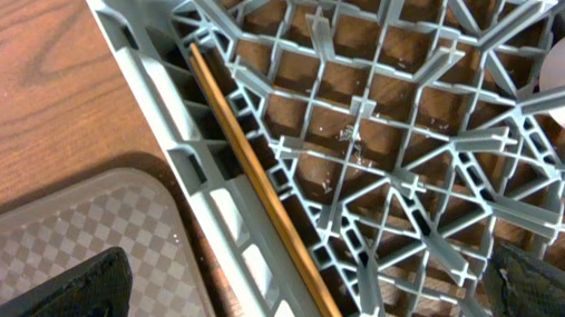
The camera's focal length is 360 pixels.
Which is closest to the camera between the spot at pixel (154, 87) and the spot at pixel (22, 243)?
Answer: the spot at pixel (154, 87)
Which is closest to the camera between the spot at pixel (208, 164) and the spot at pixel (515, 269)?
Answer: the spot at pixel (515, 269)
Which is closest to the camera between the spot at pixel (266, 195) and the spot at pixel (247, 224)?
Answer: the spot at pixel (247, 224)
